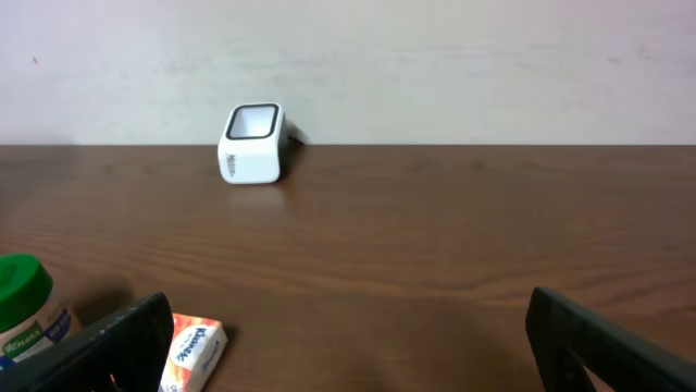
Distance of the round jar from the lens?
(A) 41.7 cm
(B) 24.5 cm
(C) 71.0 cm
(D) 120.8 cm

(B) 24.5 cm

Lateral offset direction of the round jar relative to the TCP: left or right?
(A) right
(B) left

(B) left

